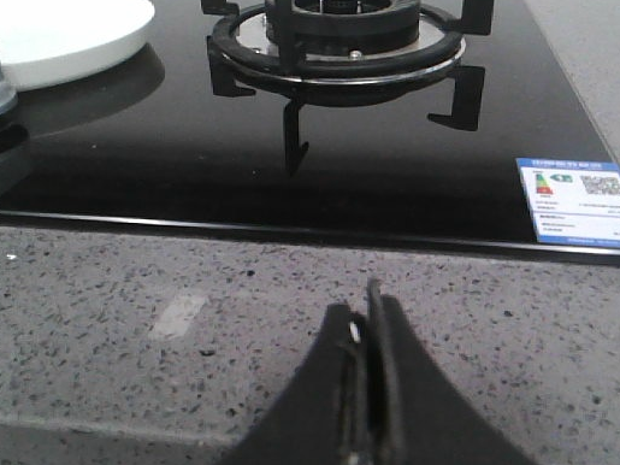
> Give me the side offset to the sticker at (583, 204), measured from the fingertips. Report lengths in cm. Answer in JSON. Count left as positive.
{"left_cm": -9.1}
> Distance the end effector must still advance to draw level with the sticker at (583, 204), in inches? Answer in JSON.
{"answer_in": 5.2}
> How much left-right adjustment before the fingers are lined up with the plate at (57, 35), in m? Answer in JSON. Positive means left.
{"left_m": 0.217}
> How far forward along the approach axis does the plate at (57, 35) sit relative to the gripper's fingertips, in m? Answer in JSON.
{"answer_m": 0.336}
